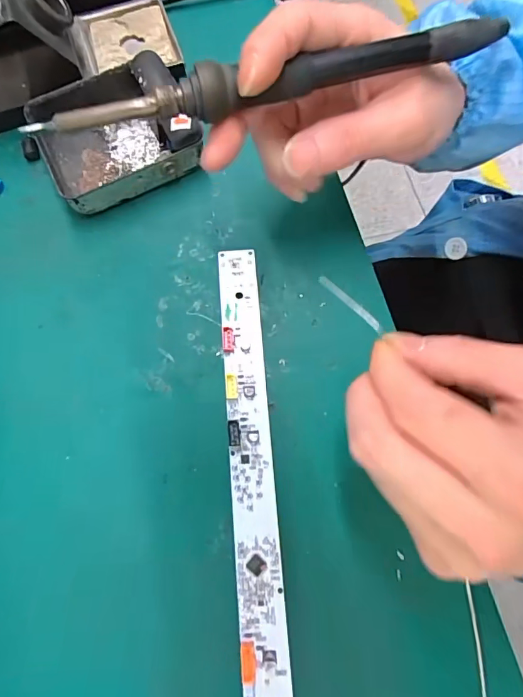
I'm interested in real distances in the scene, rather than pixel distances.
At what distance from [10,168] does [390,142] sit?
23.7cm

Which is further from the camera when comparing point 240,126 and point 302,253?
point 302,253

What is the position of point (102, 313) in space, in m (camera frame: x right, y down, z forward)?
(-0.094, -0.022, 0.249)

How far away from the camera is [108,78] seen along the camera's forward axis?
252 millimetres

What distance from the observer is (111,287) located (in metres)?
0.25

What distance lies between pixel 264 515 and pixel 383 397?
0.291 feet

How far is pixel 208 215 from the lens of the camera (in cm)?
26.6

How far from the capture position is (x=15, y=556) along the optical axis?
9.14 inches

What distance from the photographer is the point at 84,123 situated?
164 millimetres

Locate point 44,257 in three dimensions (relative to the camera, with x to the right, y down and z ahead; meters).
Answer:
(-0.133, -0.056, 0.252)

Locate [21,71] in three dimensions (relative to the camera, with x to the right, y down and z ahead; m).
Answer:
(-0.170, -0.197, 0.273)

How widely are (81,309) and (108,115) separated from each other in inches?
4.72

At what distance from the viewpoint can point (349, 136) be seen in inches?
7.33

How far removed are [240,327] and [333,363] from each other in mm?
56

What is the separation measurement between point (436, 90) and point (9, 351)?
10.20 inches

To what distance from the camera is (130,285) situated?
0.828 ft

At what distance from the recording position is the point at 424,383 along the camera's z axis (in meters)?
0.17

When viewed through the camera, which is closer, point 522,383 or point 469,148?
point 522,383

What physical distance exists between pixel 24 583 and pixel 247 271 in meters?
0.20

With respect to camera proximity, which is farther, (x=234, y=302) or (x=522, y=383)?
(x=234, y=302)

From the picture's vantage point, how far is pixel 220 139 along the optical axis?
6.90 inches
